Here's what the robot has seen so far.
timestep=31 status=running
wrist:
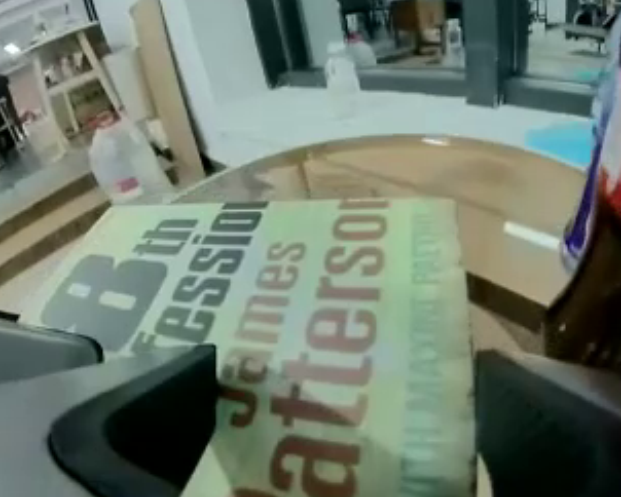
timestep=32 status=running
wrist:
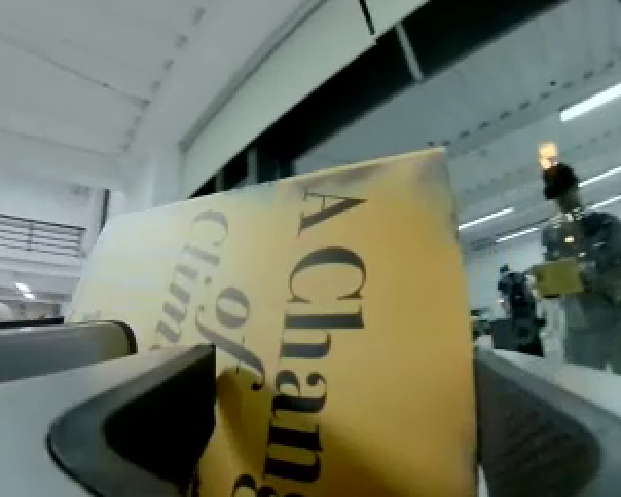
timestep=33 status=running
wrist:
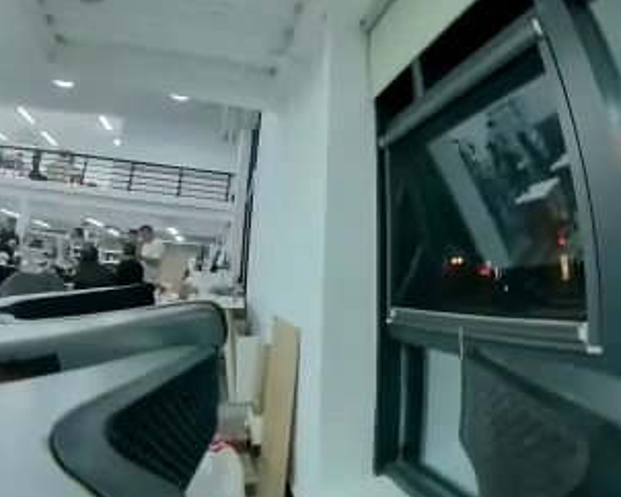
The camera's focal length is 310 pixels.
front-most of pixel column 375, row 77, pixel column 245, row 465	Pixel column 375, row 77
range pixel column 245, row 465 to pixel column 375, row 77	90.2 in
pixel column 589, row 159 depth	18.3 in
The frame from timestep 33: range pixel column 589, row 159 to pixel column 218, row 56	96.5 in
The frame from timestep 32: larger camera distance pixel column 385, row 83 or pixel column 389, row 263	Pixel column 385, row 83
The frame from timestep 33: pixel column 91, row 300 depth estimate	6.9 in
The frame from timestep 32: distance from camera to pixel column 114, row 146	102.7 in
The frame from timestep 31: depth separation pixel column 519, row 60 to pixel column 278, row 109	15.6 in
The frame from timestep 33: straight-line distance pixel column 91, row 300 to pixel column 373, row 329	46.6 in
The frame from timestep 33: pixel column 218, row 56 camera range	82.0 in
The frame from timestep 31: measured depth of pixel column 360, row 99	32.9 in
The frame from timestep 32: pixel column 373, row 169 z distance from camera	4.7 in
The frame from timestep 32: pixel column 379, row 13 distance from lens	34.0 in
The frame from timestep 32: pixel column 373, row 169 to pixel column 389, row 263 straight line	1.5 in
